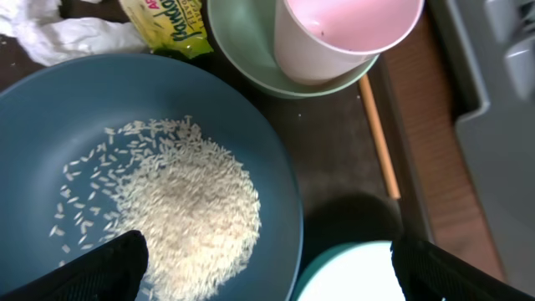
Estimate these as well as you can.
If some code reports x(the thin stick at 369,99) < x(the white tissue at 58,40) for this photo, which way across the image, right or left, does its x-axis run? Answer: Left
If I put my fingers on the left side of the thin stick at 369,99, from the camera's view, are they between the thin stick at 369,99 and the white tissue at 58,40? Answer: Yes
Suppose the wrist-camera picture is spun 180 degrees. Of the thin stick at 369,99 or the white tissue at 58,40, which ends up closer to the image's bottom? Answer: The white tissue
